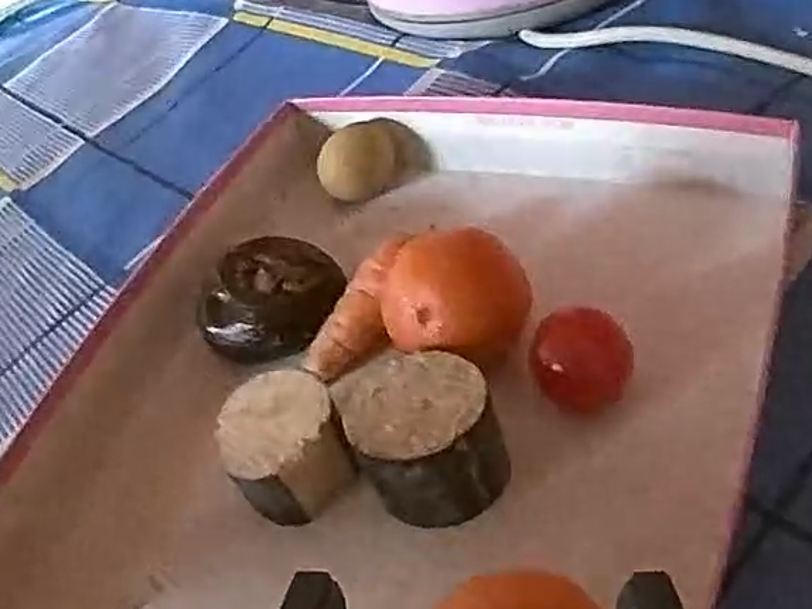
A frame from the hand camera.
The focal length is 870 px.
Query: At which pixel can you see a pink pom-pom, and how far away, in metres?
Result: Can't see any pink pom-pom
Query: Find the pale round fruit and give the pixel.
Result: (x=355, y=157)
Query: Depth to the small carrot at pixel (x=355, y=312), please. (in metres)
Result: 0.242 meters
